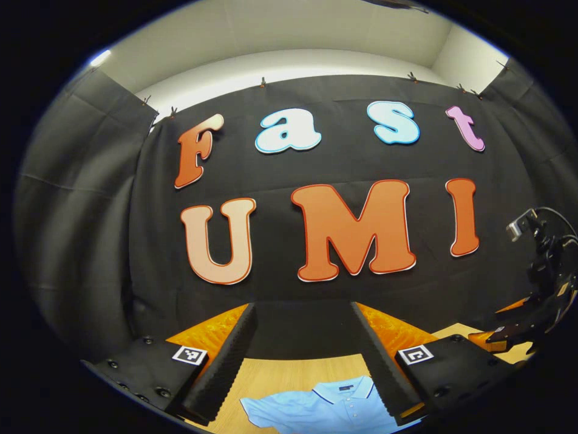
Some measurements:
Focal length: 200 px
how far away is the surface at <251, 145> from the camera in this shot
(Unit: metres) Estimated at 0.701 m.
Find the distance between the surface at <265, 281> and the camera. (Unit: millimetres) The depth is 581 mm.
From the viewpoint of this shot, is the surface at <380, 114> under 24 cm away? nope
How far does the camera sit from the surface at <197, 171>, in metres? Approximately 0.735 m.
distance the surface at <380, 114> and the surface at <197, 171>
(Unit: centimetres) 78.4 cm or so.
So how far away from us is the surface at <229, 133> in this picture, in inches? I'd say 28.9 in.
